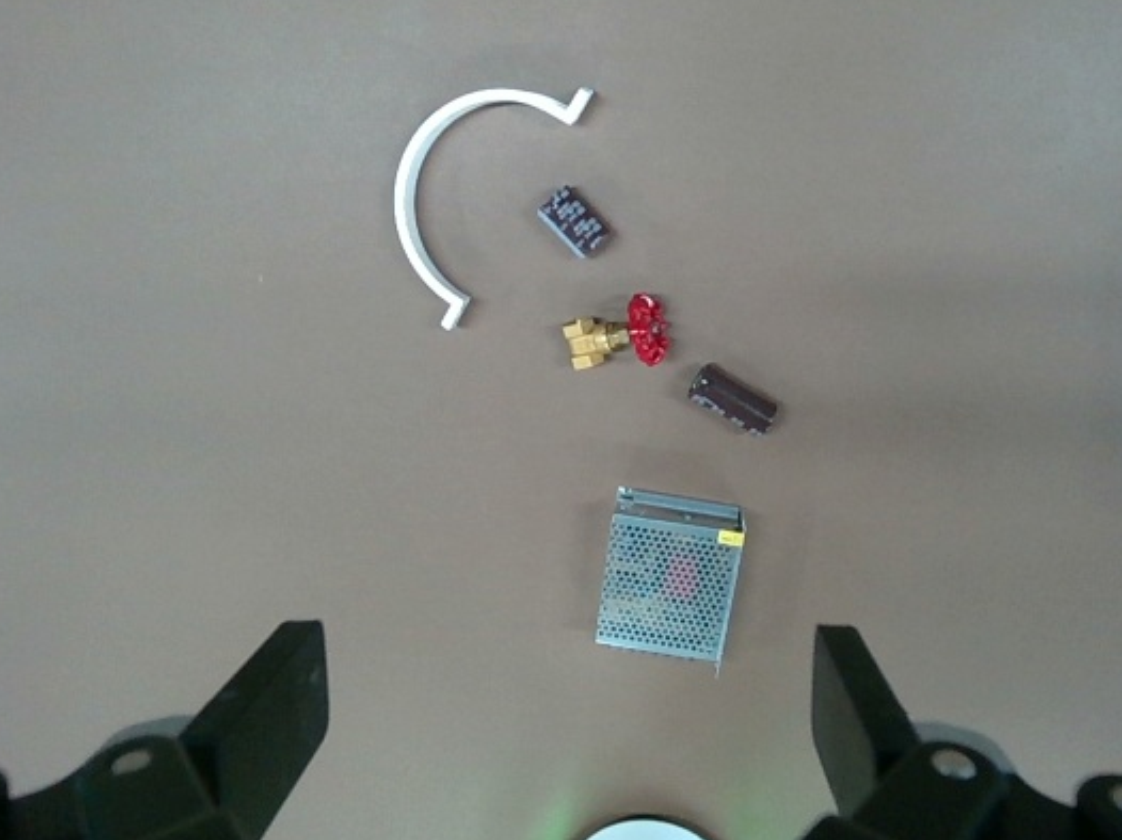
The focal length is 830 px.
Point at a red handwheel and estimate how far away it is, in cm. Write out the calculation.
Location: (649, 327)
Edge pixels: (644, 292), (654, 366)
Size in pixels = √((654 − 644)² + (366 − 292)²) = 75 px
True size ≈ 5.3 cm
Depth = focal length × true size / size in pixels = 830 × 5.3 / 75 = 58.7 cm
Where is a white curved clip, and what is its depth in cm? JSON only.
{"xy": [408, 173], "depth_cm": 59.3}
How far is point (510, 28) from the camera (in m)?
0.584
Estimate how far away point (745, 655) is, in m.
0.675
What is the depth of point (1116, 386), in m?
0.609
